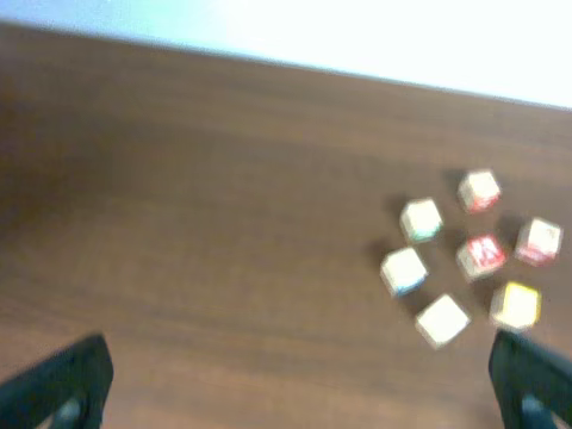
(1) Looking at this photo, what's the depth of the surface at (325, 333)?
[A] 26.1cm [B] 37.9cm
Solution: [B] 37.9cm
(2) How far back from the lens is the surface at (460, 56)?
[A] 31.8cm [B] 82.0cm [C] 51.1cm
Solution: [C] 51.1cm
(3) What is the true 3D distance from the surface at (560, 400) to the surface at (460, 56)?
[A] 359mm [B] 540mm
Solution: [B] 540mm
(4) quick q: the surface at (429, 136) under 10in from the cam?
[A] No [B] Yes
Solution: [A] No
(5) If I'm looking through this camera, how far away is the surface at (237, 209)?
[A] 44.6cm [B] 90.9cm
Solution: [A] 44.6cm
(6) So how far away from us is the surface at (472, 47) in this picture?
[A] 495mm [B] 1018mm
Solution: [A] 495mm
